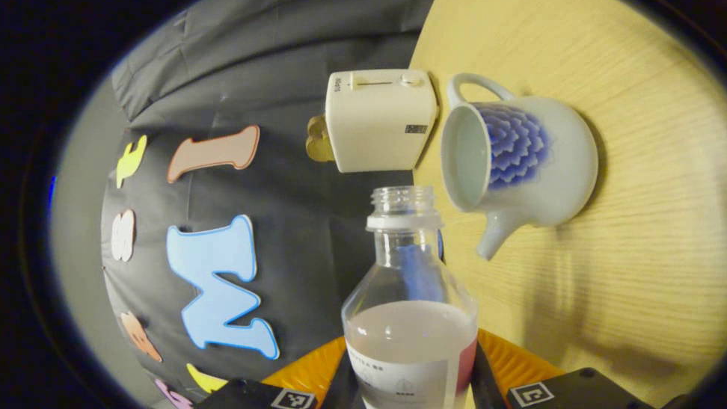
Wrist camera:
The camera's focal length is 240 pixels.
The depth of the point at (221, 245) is 498 millimeters.
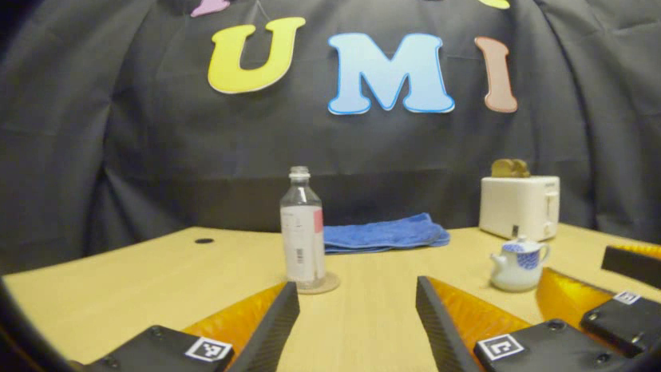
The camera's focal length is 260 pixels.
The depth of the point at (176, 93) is 685 millimeters.
